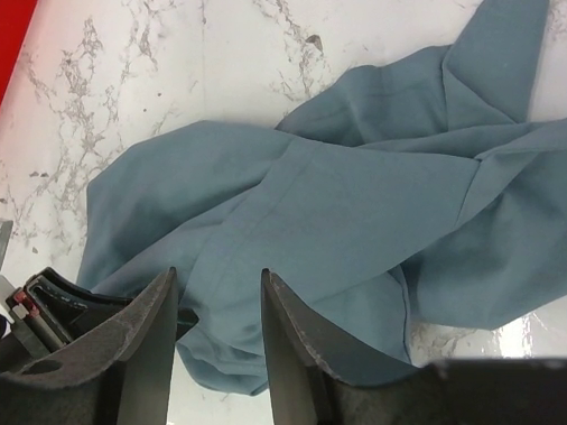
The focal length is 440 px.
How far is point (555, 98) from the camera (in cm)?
29.0
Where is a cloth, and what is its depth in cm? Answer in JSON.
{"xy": [406, 197], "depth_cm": 27.5}
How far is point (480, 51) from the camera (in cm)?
31.0
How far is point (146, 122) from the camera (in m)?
0.452
